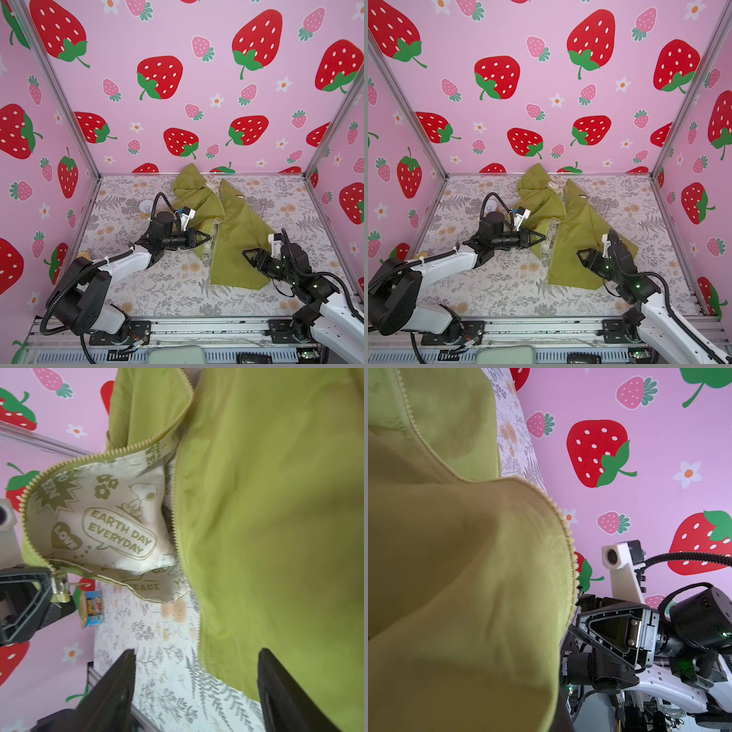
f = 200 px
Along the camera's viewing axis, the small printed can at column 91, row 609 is 61.8cm out.
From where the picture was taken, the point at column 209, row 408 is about 20.1cm away.
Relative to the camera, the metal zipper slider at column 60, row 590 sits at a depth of 18.2cm.
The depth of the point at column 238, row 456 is 15.8cm.
